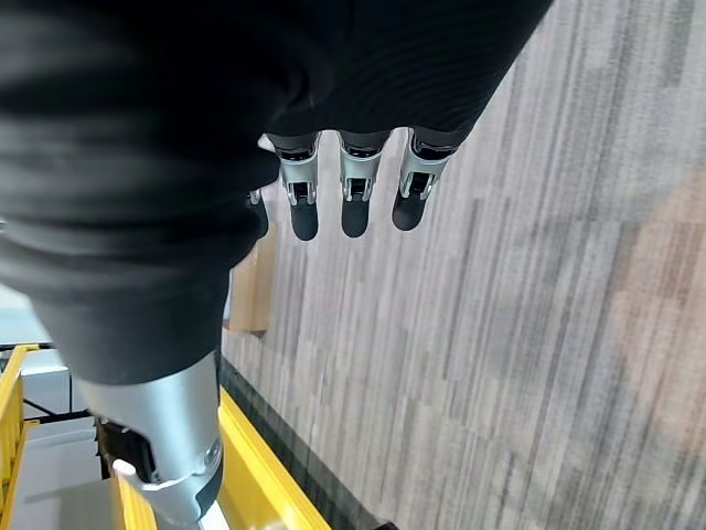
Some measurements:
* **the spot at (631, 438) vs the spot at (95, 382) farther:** the spot at (631, 438)
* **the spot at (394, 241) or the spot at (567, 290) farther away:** the spot at (394, 241)
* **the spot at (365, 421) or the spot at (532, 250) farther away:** the spot at (365, 421)
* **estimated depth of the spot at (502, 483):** 59 centimeters
